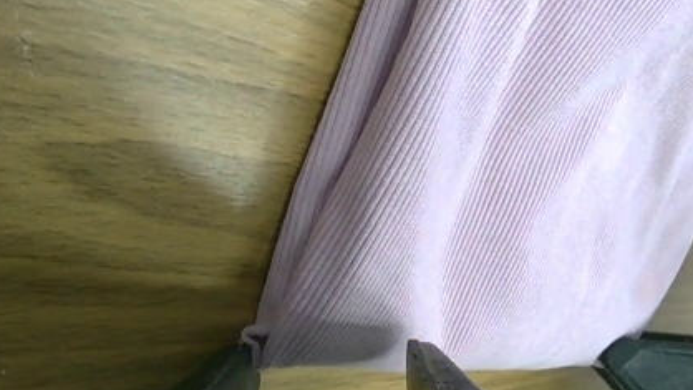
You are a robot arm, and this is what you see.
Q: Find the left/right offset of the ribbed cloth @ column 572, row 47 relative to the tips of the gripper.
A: Roughly 2.4 in to the right for the ribbed cloth @ column 572, row 47.
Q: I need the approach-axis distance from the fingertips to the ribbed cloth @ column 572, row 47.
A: About 2.7 in.
